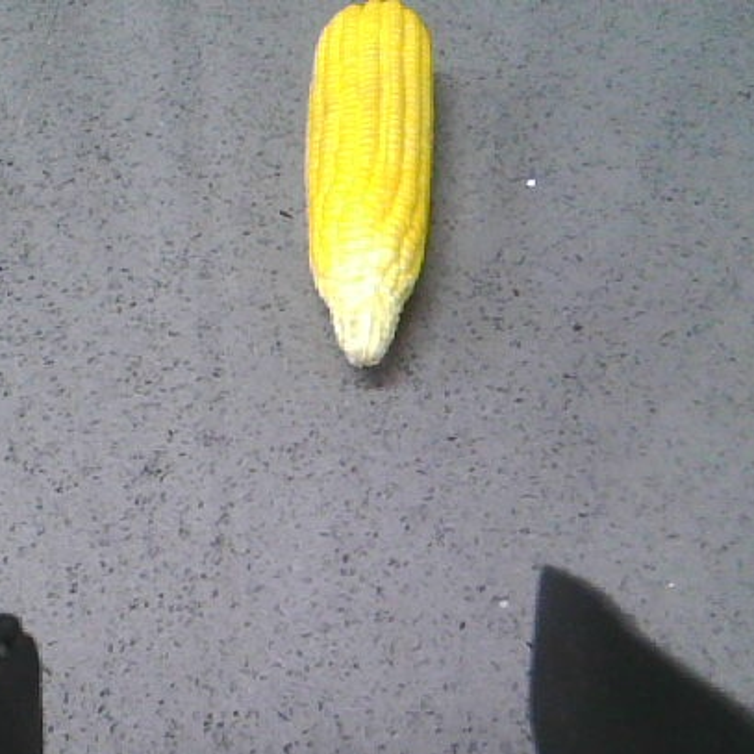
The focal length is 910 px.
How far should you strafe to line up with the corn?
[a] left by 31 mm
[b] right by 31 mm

b

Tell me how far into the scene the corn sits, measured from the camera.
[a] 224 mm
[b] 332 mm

b

